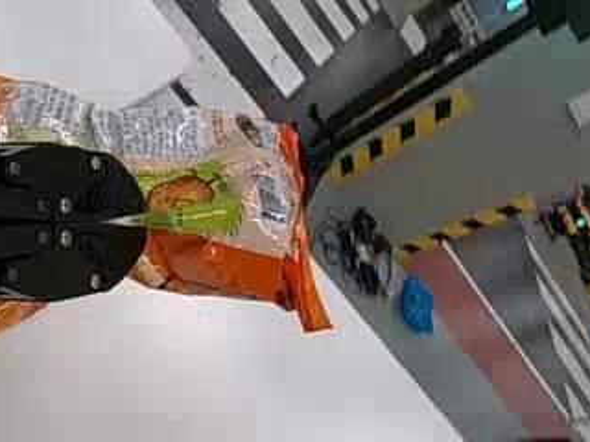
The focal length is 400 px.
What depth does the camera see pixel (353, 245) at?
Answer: I'd estimate 2114 millimetres.
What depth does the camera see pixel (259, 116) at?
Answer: I'd estimate 2010 millimetres.
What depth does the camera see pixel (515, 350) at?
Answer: I'd estimate 3609 millimetres.
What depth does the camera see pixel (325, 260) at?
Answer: I'd estimate 1919 millimetres.
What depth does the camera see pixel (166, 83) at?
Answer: I'd estimate 434 millimetres.
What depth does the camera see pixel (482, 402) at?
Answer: I'd estimate 2634 millimetres.
